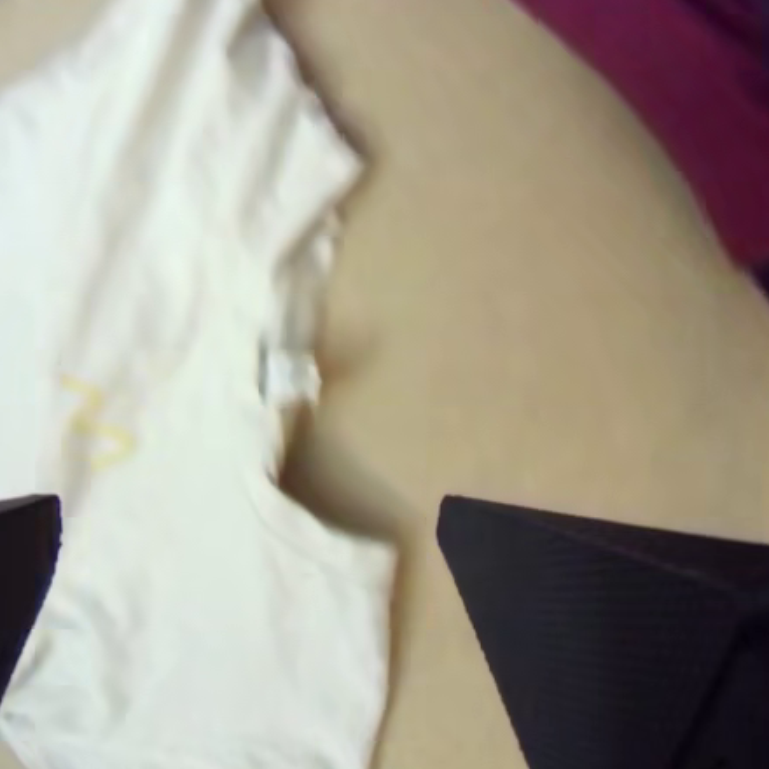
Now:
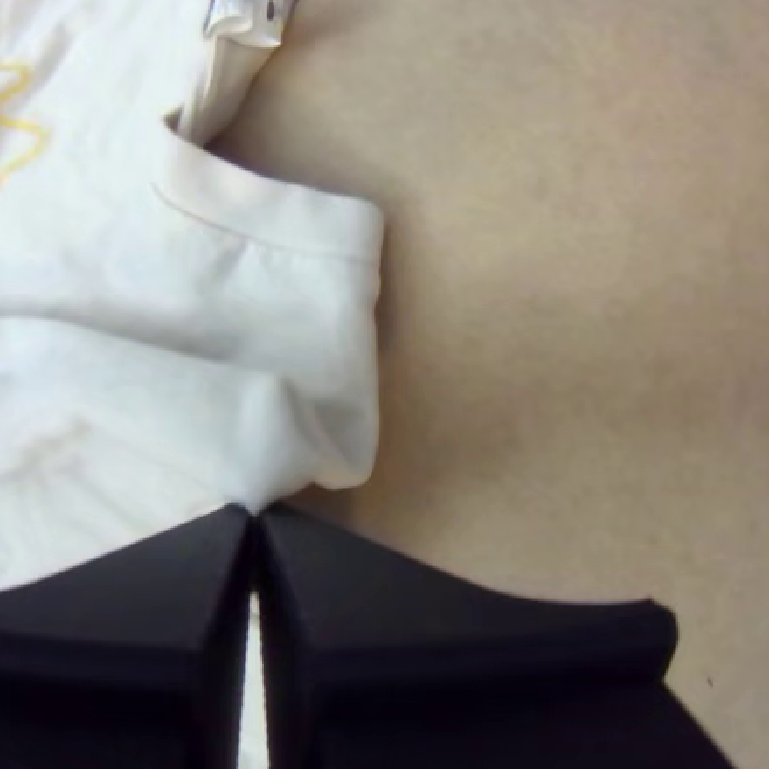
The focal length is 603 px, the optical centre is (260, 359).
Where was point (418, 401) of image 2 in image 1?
[422, 606]
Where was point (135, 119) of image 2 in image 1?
[210, 433]
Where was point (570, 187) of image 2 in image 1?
[507, 471]
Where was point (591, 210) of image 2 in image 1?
[521, 484]
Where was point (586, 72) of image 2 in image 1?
[518, 388]
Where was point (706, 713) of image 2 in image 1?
hidden
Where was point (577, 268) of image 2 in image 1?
hidden
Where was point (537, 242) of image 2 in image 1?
hidden
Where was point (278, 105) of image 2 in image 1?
[313, 426]
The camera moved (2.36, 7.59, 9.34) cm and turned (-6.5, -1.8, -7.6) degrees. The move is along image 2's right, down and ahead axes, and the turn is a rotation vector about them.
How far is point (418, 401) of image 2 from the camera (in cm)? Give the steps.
Match in image 1: (422, 606)
Lens distortion: too large to triangulate
Depth ~ 14.9 cm
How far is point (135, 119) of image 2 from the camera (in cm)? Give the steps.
Match in image 1: (210, 433)
Lens distortion: too large to triangulate
Depth ~ 17.8 cm
